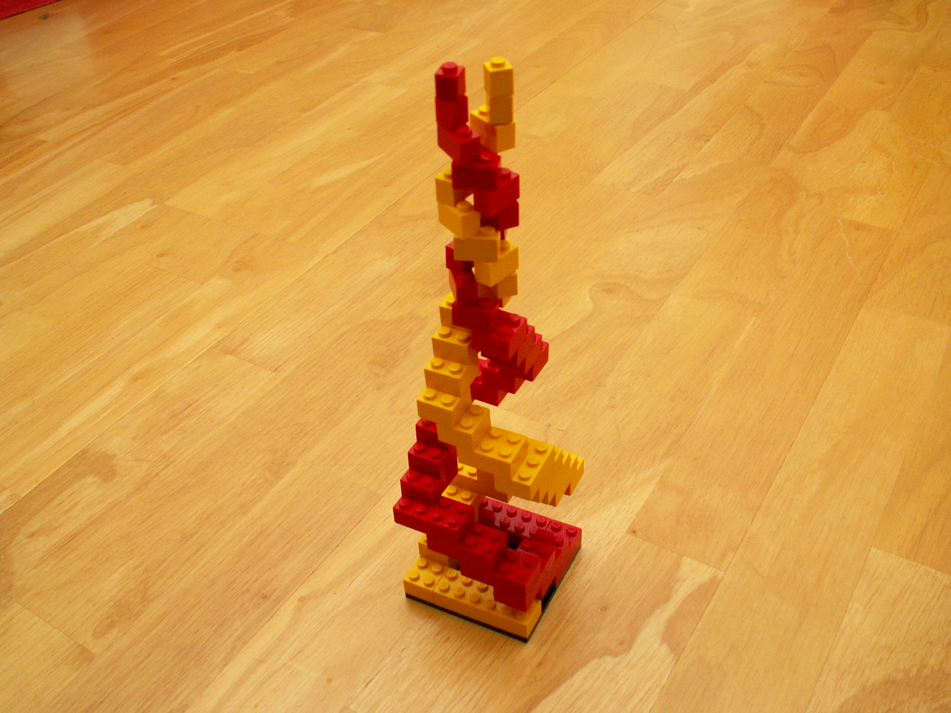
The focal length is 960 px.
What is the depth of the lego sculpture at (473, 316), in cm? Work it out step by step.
Opposite edges: (505, 60), (477, 621)
Physical span ≈ 22.8 cm
Apparent span = √((505 - 477)² + (621 - 60)²) = 562 px
Distance = focal length × physical span / apparent span = 960 × 22.8 / 562 = 38.9 cm
